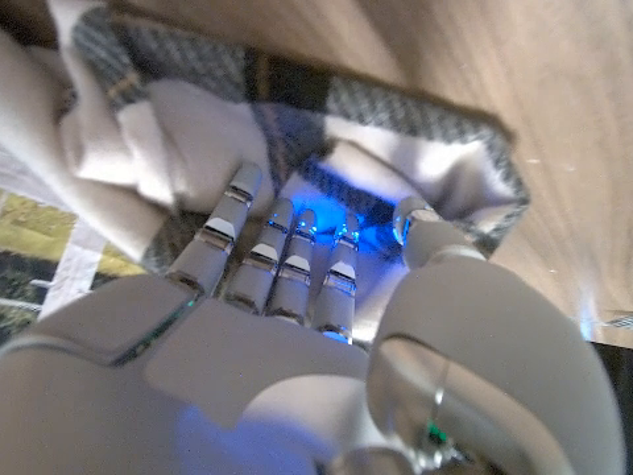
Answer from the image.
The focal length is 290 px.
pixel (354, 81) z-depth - 13 cm
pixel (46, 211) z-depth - 40 cm
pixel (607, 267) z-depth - 24 cm
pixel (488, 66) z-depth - 11 cm
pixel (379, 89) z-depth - 13 cm
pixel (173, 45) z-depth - 12 cm
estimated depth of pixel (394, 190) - 14 cm
